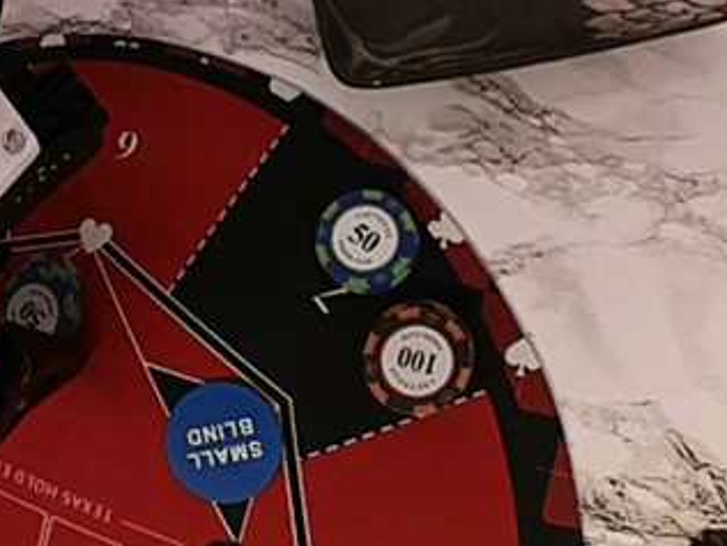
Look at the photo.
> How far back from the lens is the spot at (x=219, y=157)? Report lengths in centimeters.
Roughly 34.1 cm from the viewpoint.
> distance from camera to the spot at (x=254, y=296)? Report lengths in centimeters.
Roughly 32.6 cm from the viewpoint.
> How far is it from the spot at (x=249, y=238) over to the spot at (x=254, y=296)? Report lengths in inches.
It comes to 1.0 in.
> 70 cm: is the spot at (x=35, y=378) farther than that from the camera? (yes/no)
no
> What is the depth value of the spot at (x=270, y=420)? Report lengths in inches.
Somewhere near 12.3 in.
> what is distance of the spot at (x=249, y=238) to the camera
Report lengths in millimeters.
About 331 mm.
